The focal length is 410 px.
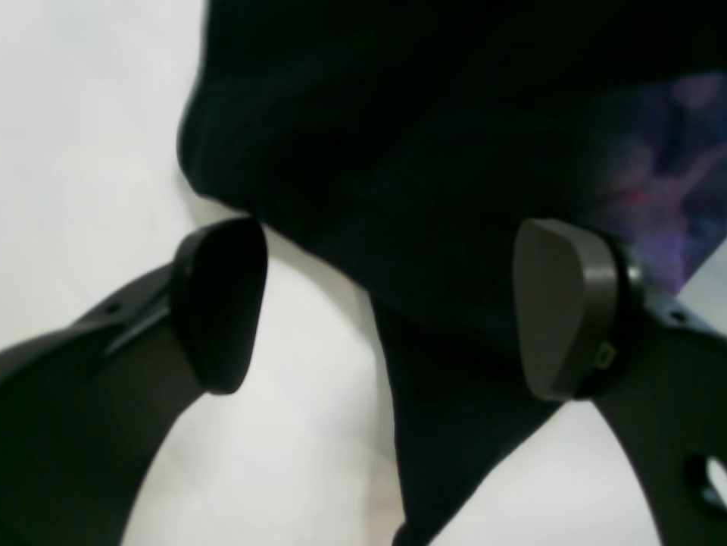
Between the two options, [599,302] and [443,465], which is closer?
[599,302]

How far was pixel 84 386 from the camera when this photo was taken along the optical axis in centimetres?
6.4

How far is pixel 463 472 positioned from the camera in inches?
6.95

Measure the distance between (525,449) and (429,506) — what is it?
5.0cm

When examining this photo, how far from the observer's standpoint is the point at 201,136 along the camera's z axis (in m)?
0.25

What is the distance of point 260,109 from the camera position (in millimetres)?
233

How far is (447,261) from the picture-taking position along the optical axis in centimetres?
19.4

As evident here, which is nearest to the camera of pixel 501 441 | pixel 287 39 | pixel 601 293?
pixel 601 293

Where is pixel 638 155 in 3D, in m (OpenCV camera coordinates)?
(0.116, -0.049, 0.164)

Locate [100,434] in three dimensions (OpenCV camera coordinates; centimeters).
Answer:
(-4.0, 2.5, 6.6)

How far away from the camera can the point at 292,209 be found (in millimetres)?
229

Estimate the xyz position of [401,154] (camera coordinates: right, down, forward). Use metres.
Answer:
(0.020, -0.061, 0.211)

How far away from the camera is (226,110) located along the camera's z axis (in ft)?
0.81

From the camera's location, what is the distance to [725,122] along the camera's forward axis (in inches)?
6.09

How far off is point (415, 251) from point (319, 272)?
0.06 metres

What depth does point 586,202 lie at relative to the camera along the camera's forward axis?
172 mm

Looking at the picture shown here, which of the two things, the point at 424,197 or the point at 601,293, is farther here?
the point at 424,197

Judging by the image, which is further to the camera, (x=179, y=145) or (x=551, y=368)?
(x=179, y=145)

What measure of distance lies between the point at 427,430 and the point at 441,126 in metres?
0.15

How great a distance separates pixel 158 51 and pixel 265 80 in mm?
90

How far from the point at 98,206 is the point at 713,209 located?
13.50 inches

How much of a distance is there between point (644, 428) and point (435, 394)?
0.12 m

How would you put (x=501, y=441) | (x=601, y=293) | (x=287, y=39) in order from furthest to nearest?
1. (x=287, y=39)
2. (x=501, y=441)
3. (x=601, y=293)
